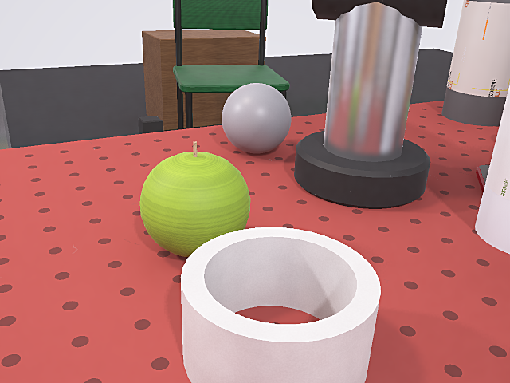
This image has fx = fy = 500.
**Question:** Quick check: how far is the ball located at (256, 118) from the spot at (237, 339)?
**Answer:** 32.0 cm

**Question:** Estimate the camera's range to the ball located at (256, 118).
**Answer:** 50.0 cm

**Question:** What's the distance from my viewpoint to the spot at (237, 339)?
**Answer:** 21.0 cm

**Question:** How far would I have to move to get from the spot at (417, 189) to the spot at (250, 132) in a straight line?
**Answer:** 17.1 cm

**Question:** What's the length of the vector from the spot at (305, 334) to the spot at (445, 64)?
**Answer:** 559.4 cm

